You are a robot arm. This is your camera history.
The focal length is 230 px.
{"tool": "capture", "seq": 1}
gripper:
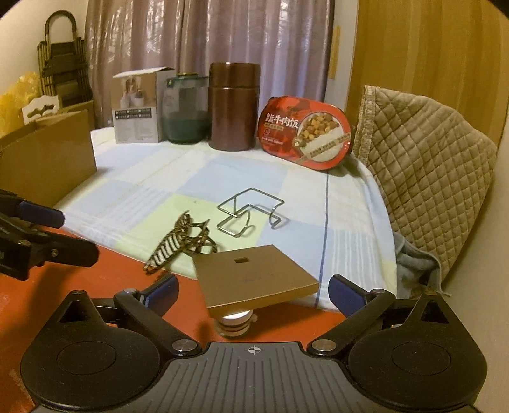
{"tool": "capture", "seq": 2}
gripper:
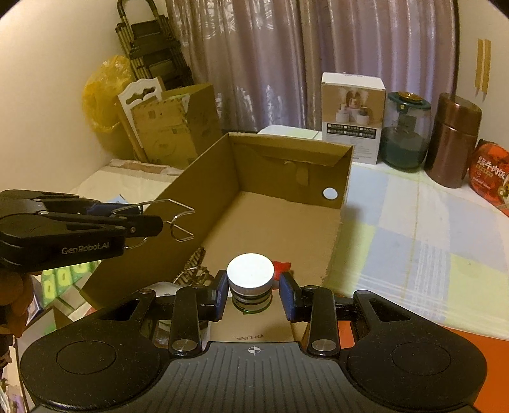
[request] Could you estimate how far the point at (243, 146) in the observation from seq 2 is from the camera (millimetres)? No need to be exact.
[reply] Around 391 mm.
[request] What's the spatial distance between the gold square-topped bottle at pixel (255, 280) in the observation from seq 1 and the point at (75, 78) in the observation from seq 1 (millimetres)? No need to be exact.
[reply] approx 2188 mm
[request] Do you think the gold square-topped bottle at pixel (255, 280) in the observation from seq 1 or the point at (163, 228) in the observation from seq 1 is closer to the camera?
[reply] That's the gold square-topped bottle at pixel (255, 280) in the observation from seq 1.
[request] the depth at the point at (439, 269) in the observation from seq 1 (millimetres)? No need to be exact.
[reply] Roughly 478 mm.
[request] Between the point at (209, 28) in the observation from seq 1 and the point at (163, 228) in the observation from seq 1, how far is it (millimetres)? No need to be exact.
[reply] Approximately 1366 mm.
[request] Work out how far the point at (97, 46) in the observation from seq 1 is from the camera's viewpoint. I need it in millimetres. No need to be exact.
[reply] About 1206 mm.
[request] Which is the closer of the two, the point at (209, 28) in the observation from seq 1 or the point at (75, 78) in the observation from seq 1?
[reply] The point at (209, 28) in the observation from seq 1 is closer to the camera.
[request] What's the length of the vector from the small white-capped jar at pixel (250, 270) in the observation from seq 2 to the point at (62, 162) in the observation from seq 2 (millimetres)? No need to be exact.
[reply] 1579 mm or so.
